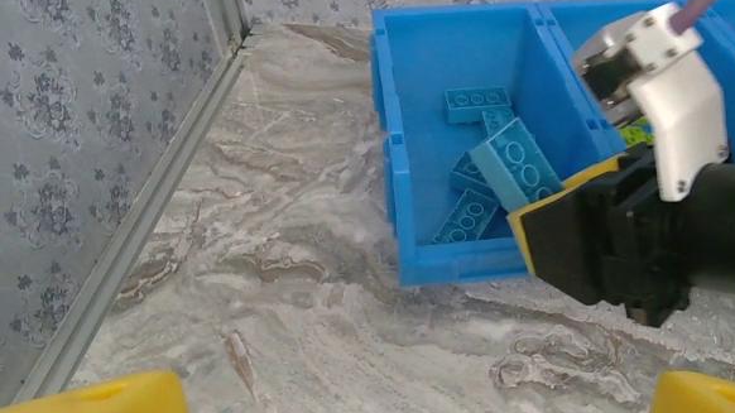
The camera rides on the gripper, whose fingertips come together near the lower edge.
| the light blue brick seen at column 509, row 158 L/R of the jaws | right |
| forward reach from fingertips to the light blue brick seen at column 509, row 158 | 19.9 centimeters |
